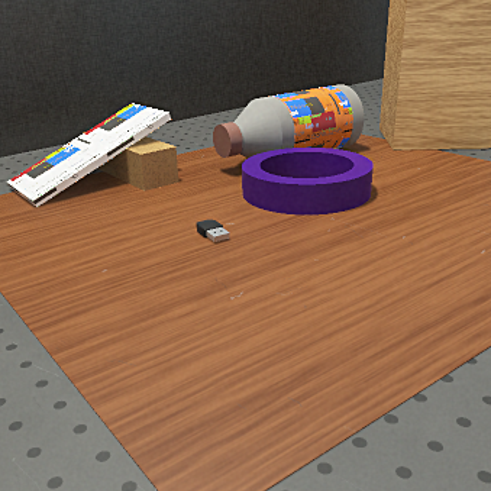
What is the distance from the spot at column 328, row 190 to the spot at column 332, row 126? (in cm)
Approx. 14.6 cm.
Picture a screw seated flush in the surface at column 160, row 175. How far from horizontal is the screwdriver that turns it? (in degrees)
Approx. 0 deg.
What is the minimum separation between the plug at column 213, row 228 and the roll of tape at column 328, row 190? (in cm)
Approx. 5.1 cm.
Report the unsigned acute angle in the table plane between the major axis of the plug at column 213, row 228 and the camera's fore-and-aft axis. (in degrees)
Approx. 30 deg.
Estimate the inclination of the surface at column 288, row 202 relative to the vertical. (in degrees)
Approx. 0 deg.
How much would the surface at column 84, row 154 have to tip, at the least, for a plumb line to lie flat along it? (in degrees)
Approx. 70 deg.
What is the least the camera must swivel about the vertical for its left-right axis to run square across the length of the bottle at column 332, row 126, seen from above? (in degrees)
Approx. 55 deg.
